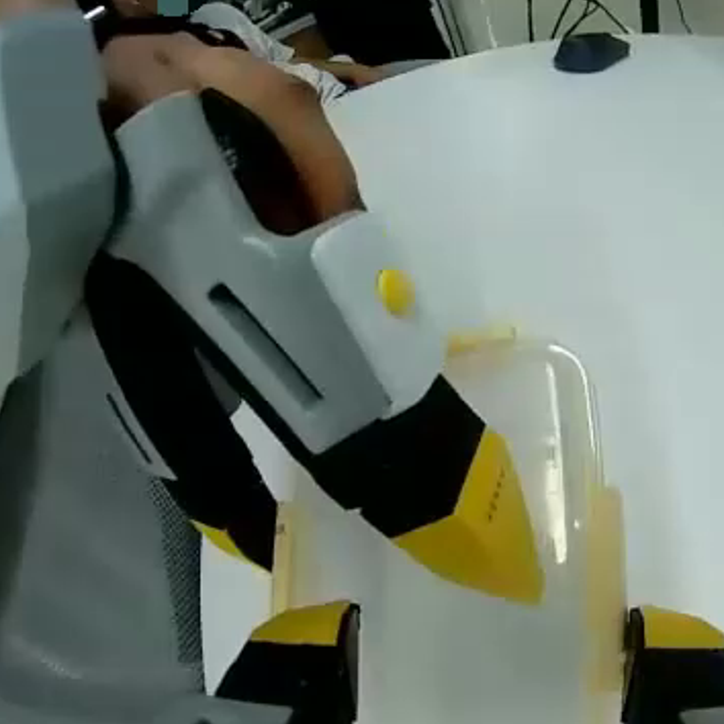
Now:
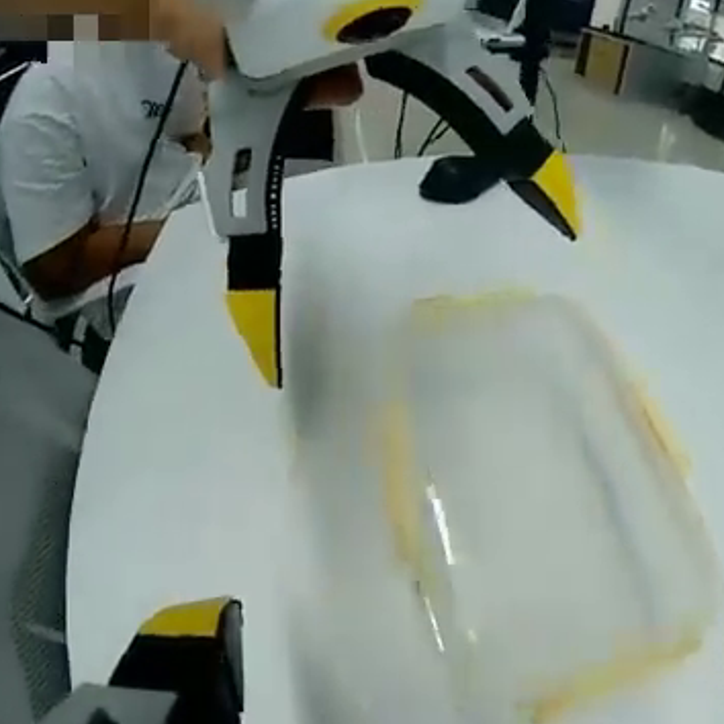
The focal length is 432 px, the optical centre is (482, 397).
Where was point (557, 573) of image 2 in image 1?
[680, 358]
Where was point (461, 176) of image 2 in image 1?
[592, 50]
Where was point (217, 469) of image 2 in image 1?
hidden
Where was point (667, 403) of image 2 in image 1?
out of view
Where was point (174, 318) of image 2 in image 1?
hidden
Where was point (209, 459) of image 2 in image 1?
hidden
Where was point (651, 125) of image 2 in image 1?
out of view
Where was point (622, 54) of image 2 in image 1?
out of view
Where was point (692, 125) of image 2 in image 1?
out of view
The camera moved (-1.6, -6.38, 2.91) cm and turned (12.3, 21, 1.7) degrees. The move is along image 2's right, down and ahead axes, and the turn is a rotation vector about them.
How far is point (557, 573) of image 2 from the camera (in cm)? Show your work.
In image 1: (680, 358)
Lens distortion: too large to triangulate
Depth by eye ≈ 20.5 cm
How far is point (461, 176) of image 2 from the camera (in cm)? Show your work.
In image 1: (592, 50)
Lens distortion: too large to triangulate
Depth by eye ≈ 39.4 cm
